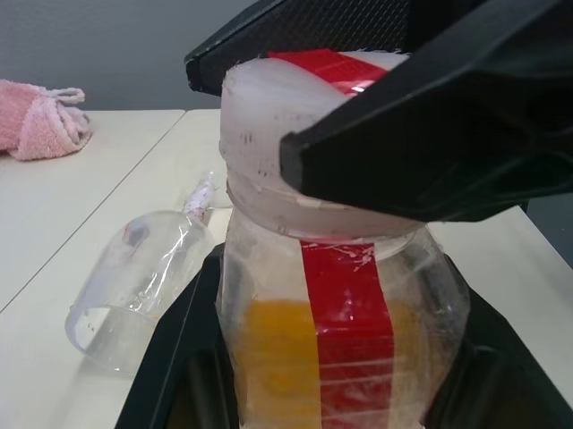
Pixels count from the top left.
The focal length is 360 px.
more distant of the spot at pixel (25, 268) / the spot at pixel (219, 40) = the spot at pixel (25, 268)
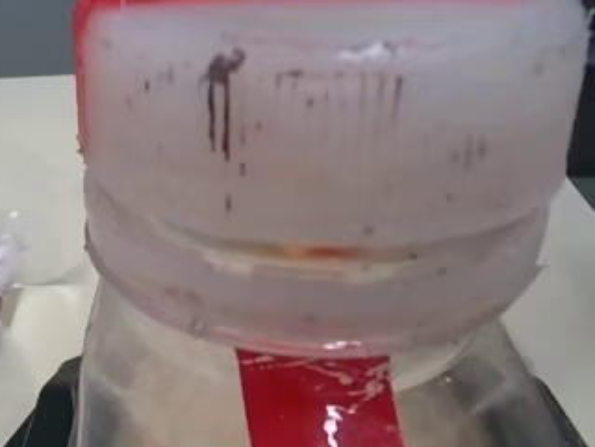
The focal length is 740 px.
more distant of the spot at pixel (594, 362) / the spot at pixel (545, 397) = the spot at pixel (594, 362)
